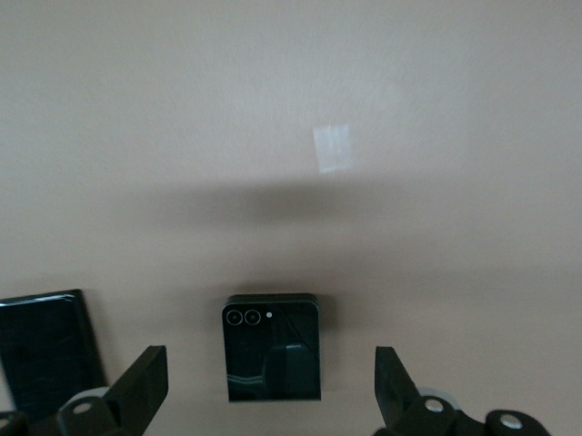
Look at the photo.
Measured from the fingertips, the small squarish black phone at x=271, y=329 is 9.3 cm away.
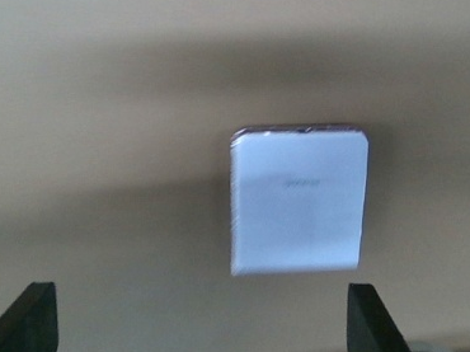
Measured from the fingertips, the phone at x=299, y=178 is 10.9 cm away.
